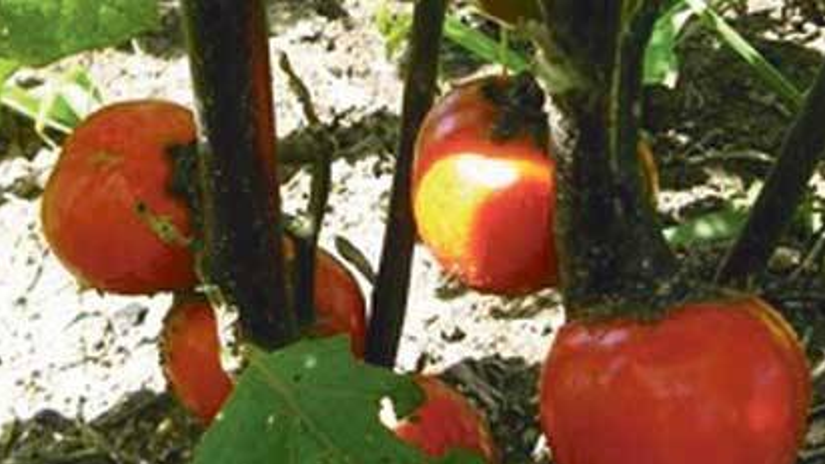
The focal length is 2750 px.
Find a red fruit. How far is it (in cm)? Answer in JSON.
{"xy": [677, 411], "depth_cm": 60.0}
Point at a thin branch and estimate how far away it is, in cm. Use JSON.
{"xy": [313, 201], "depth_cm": 71.7}
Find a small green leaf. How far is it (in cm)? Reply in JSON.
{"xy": [483, 47], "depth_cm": 91.6}
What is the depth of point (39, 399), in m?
0.94
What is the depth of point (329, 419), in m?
0.67
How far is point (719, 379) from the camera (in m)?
0.60
